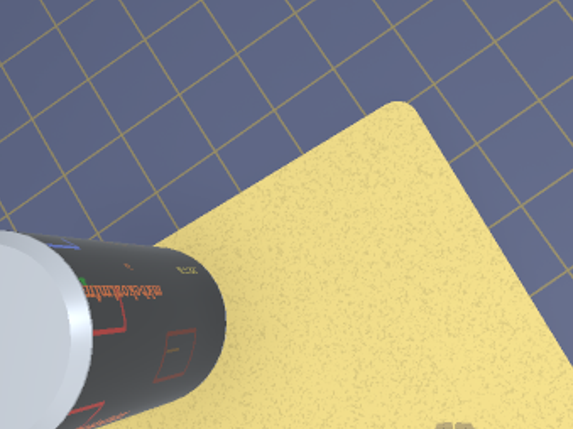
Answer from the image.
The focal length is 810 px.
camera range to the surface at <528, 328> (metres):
0.32
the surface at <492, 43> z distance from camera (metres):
0.34
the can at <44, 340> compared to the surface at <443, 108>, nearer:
can at <44, 340>
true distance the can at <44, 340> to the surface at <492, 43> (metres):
0.21
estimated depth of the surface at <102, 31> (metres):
0.39
